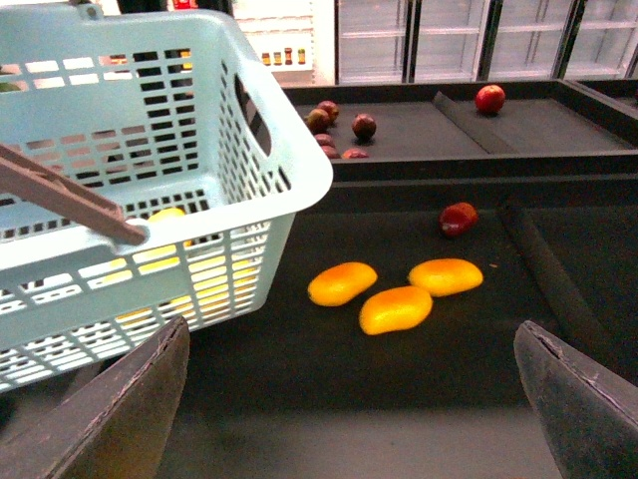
<question>What depth does the camera see the basket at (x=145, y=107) at?</question>
<answer>Measured from the camera, the basket is 16.2 inches away.</answer>
<question>What lateral offset separates the basket from the gripper's fingertips?</question>
<answer>The arm's lateral step to align the jaws with the basket is 7.5 inches to the left.</answer>
